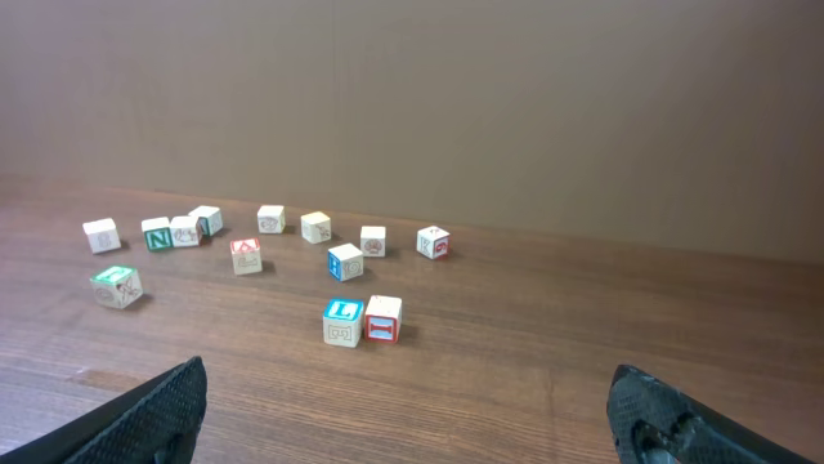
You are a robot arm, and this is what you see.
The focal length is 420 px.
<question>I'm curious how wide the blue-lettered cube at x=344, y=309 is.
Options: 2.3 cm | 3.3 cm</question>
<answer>3.3 cm</answer>
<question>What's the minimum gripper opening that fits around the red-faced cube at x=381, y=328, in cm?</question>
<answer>3.1 cm</answer>
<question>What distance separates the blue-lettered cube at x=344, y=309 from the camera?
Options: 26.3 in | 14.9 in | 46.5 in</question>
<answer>14.9 in</answer>
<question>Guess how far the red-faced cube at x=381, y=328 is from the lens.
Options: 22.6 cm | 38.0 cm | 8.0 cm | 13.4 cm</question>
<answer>38.0 cm</answer>
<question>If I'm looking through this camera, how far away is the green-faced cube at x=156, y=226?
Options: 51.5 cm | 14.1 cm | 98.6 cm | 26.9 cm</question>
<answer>51.5 cm</answer>
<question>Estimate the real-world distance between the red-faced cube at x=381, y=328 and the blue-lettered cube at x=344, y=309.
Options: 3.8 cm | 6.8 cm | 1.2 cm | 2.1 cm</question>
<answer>3.8 cm</answer>
